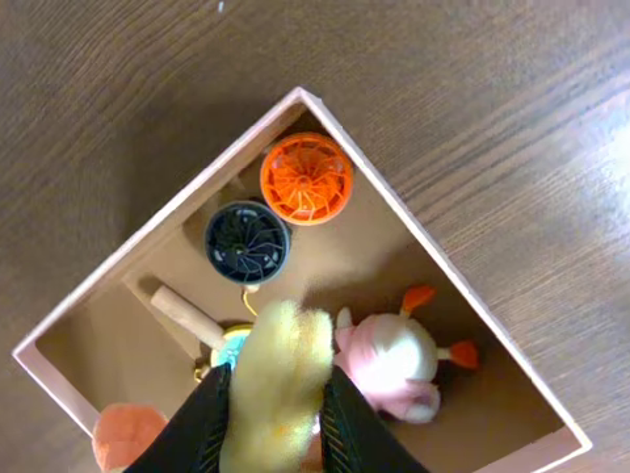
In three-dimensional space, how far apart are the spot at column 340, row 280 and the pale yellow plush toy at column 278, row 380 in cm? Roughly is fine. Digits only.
19
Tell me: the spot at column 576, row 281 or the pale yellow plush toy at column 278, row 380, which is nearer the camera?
pale yellow plush toy at column 278, row 380
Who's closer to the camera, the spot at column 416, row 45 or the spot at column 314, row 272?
spot at column 416, row 45
